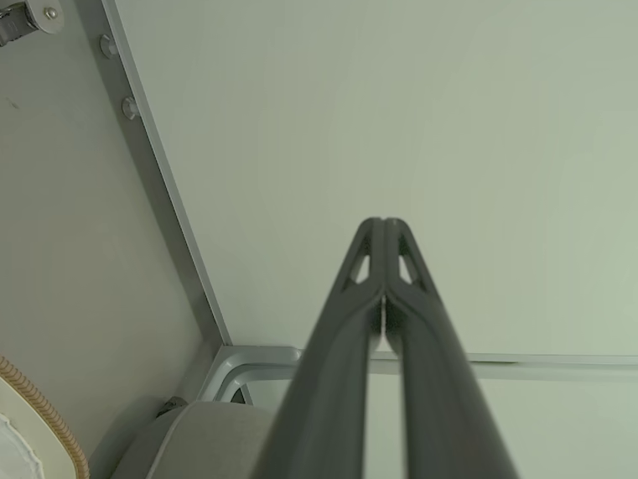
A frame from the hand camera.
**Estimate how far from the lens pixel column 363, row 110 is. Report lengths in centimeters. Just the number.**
56.2

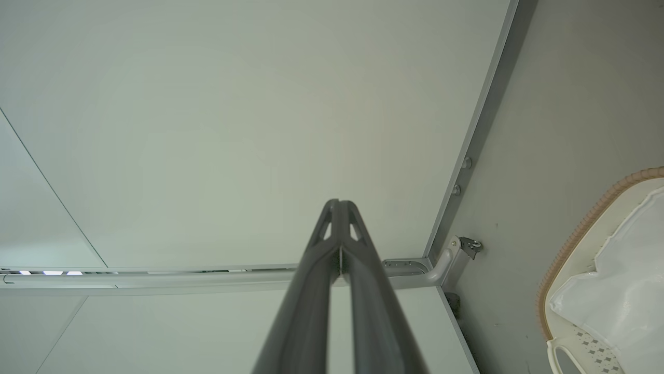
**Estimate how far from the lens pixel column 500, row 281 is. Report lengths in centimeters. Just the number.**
60.7

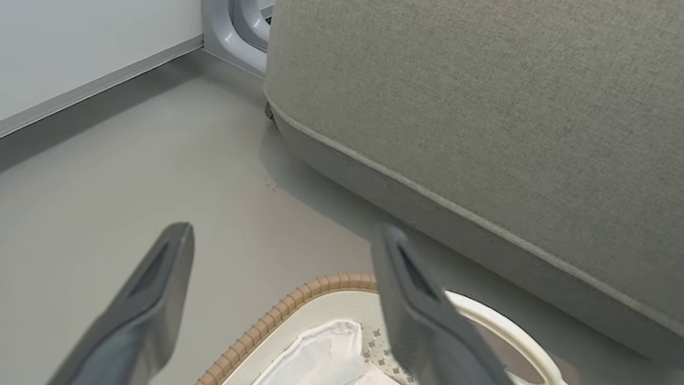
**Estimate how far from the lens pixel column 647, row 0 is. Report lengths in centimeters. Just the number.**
30.7

